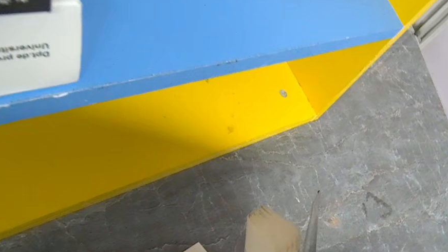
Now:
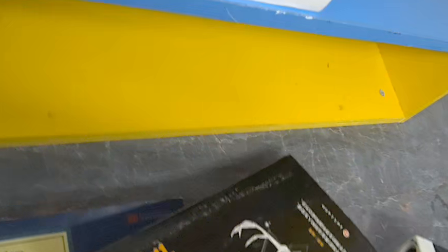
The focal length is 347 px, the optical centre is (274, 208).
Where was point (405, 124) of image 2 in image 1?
[320, 120]
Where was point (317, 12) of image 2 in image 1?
[71, 83]
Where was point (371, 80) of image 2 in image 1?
[268, 81]
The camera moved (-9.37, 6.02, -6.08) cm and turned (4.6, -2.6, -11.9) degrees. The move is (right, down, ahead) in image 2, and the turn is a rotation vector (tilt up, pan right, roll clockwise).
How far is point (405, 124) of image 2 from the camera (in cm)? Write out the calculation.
Same point in image 1: (320, 120)
Lens distortion: small, but non-square pixels can throw off triangulation
Depth ≈ 49.0 cm
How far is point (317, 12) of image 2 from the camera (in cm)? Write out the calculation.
Same point in image 1: (71, 83)
Lens distortion: small, but non-square pixels can throw off triangulation
Depth ≈ 21.6 cm
